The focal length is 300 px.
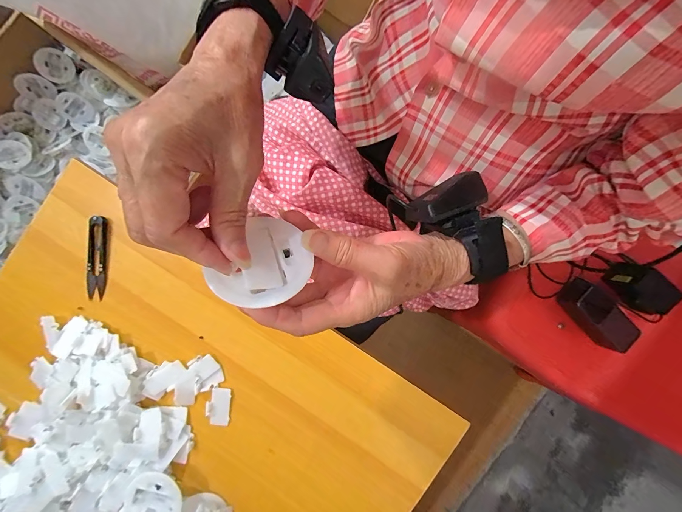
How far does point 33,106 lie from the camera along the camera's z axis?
67.2cm

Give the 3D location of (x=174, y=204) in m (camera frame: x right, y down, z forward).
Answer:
(-0.079, -0.024, 0.141)

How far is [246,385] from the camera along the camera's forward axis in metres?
0.37

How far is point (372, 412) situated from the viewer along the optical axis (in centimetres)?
36.8

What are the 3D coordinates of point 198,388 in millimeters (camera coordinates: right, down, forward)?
(-174, 162, 364)

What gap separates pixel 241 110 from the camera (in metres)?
0.15

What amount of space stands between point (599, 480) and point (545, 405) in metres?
0.21

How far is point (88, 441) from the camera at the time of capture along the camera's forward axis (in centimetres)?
34.1

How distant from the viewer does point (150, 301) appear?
0.38 meters

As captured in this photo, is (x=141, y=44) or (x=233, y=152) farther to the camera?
(x=141, y=44)

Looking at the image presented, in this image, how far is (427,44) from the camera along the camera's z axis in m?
0.27

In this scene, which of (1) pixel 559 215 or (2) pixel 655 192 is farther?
(1) pixel 559 215

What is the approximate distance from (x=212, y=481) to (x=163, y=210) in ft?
1.27

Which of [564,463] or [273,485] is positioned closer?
[273,485]

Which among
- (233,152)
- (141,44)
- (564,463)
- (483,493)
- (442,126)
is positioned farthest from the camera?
(483,493)

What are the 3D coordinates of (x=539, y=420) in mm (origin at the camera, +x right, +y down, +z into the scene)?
(547, 452, 816)

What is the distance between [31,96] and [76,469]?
0.78m

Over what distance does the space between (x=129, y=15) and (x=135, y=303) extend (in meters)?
0.62

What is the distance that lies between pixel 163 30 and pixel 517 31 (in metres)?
0.78

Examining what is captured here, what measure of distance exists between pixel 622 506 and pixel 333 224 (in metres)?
0.78

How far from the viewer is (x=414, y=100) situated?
294mm

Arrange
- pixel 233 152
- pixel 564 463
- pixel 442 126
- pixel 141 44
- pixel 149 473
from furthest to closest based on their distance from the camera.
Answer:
pixel 564 463 → pixel 141 44 → pixel 149 473 → pixel 442 126 → pixel 233 152

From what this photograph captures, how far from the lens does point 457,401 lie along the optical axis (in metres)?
0.88
